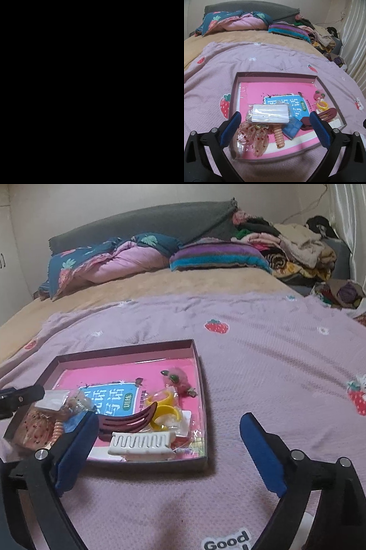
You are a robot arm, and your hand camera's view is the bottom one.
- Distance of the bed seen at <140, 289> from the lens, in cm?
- 81.9 cm or so.
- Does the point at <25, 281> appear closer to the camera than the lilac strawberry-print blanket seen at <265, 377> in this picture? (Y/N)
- N
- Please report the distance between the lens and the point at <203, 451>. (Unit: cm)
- The point at <203, 451> sits about 18.4 cm away.
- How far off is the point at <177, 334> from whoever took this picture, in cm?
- Roughly 43.3 cm from the viewpoint.
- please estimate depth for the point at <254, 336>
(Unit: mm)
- I'd say 386 mm.
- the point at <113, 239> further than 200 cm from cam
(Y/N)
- N
